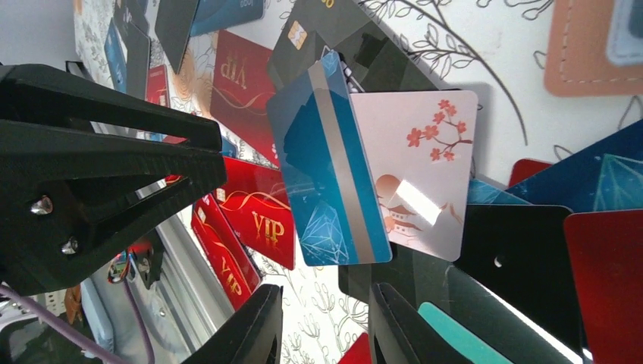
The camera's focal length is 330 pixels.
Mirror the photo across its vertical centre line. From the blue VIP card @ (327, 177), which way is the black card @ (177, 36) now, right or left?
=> Right.
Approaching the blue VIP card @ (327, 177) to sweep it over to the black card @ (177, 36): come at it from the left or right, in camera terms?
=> Right.
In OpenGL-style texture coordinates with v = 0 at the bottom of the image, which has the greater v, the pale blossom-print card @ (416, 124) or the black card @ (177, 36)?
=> The black card.
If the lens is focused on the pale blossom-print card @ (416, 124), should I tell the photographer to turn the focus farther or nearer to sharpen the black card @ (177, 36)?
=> Farther.
